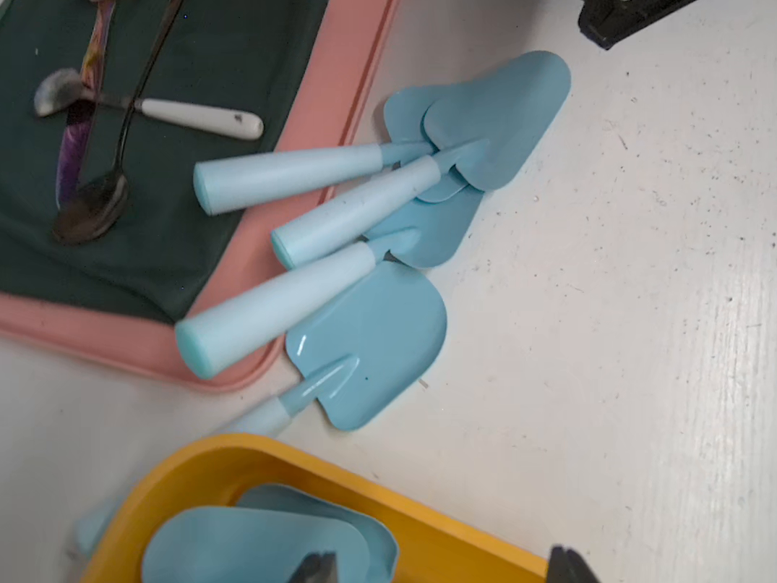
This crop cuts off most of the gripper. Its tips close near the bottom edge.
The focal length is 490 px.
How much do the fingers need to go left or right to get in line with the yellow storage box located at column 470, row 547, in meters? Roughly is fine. My estimate is 0.01 m to the right.
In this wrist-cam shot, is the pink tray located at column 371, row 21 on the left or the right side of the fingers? Left, I think.
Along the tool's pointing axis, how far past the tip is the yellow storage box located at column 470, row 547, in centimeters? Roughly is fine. 6 cm in the pointing direction.
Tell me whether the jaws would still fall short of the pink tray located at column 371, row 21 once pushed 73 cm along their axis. no
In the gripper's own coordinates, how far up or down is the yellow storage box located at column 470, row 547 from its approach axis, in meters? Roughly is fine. It's 0.08 m down in the gripper's frame.
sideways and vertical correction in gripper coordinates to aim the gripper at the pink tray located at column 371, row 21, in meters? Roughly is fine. Move 0.05 m to the left and 0.09 m up.
